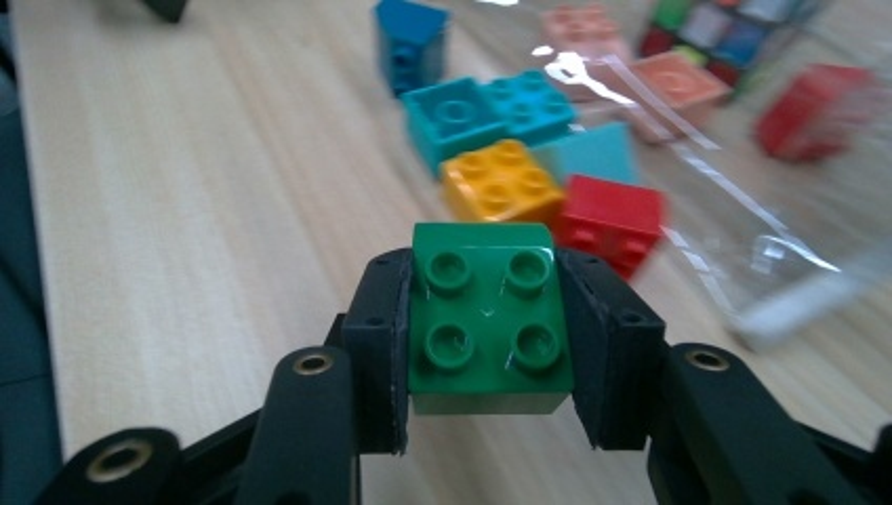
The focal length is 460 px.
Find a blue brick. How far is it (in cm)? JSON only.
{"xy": [415, 43], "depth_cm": 18.6}
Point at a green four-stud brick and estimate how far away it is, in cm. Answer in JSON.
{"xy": [489, 316], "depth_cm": 9.2}
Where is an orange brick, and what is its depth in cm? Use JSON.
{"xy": [501, 177], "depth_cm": 16.3}
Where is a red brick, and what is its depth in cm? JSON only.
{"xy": [613, 224], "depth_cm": 13.8}
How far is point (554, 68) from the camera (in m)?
0.22
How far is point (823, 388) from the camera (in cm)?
14.6
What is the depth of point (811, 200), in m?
0.19
